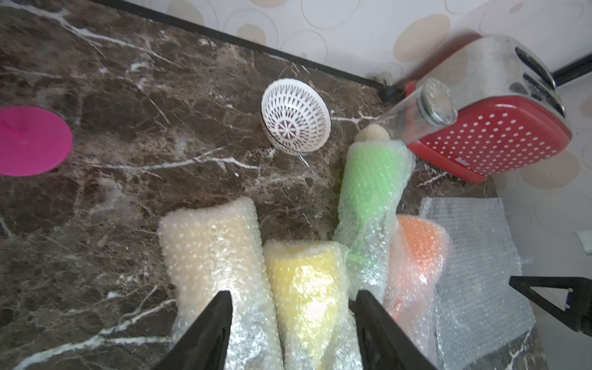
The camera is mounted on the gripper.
> What's the depth to the point at (188, 37)? Tell me briefly.
Depth: 326 mm.
> Tell me how far into the scene the yellow roll at (304, 288) sits, measured from the camera. Answer in a sentence.
I'd say 214 mm.
> Tell me the distance from the viewpoint to the point at (134, 358). Answer in a sentence.
It's 216 mm away.
> distance from camera to the point at (476, 159)? Tell me briefly.
Somewhere near 453 mm.
> Compute the depth of the point at (157, 89) in camera coordinates. Answer in a sentence.
I'd say 289 mm.
> Pick the farther one: the point at (450, 27) or the point at (47, 318). Answer in a sentence.
The point at (450, 27) is deeper.
> What's the camera depth reading for the point at (396, 277)? Answer in a sentence.
The point at (396, 277) sits about 291 mm away.
> How much distance lies between the point at (157, 89) and the yellow roll at (304, 288), point to point? Tell me briefly.
310 mm
